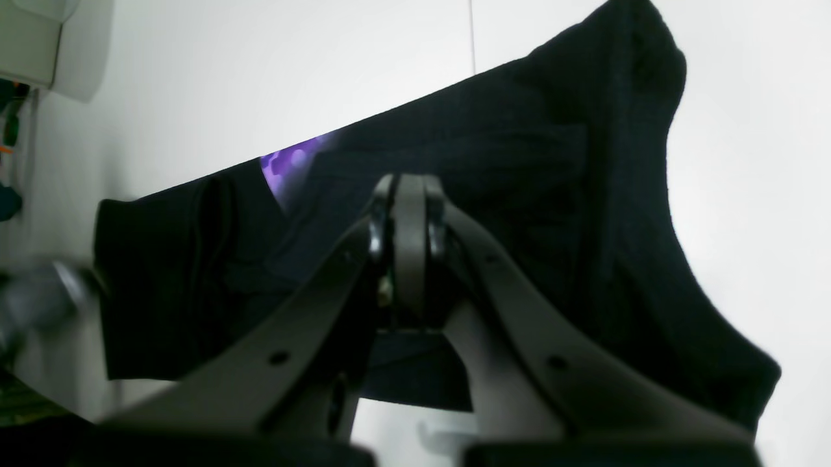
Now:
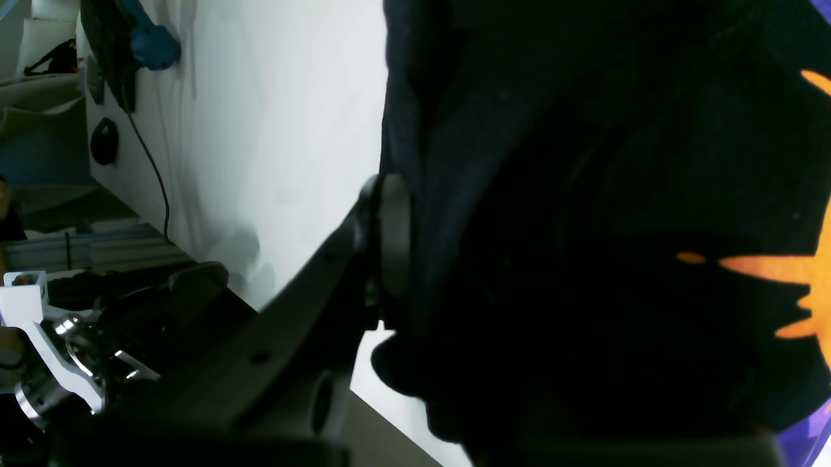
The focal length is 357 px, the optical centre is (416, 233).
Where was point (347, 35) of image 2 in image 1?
[131, 169]
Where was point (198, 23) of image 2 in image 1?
[35, 180]
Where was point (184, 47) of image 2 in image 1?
[23, 200]
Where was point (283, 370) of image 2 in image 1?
on the gripper
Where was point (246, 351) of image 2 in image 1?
on the gripper
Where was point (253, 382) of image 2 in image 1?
on the gripper
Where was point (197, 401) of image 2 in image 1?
on the gripper
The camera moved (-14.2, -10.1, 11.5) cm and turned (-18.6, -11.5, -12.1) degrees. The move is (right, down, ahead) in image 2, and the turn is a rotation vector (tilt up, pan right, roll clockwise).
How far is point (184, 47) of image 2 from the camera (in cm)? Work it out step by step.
Same point in image 1: (23, 200)
Lens distortion: too large to triangulate
Depth by eye ≈ 43.2 cm
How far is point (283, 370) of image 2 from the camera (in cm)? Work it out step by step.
Same point in image 1: it moves with the camera, so can't triangulate
Depth by eye ≈ 5.5 cm
